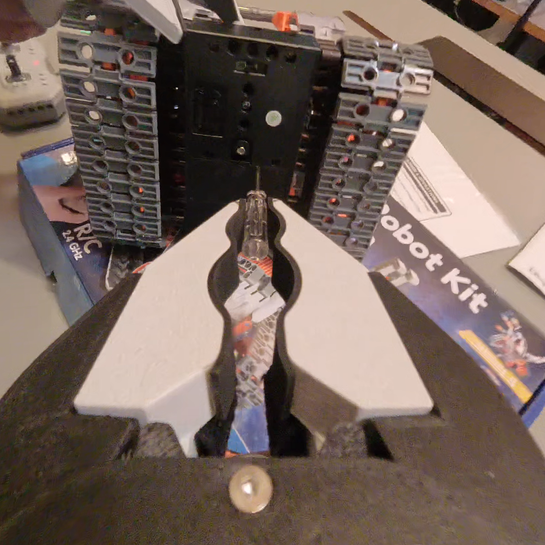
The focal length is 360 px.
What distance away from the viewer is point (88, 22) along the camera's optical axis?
0.425 ft

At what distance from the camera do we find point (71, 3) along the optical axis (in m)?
0.13

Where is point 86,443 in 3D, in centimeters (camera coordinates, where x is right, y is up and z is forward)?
(-3.0, -2.6, 6.0)

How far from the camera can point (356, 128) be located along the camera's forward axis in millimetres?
157

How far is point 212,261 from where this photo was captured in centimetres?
9.7

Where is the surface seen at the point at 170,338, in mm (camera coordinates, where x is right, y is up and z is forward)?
(-22, -13, 77)

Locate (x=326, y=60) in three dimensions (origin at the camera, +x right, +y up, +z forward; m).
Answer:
(0.022, 0.091, 0.147)

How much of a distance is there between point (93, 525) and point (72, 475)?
0.035 feet

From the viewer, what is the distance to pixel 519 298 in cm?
32.7

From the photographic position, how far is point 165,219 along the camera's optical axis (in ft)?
0.67

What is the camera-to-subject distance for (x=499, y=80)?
0.51 m

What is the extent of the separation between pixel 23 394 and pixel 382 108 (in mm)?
155

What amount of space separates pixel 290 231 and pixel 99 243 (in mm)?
158

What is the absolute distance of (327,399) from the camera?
0.07m

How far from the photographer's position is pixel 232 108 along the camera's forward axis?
157 mm
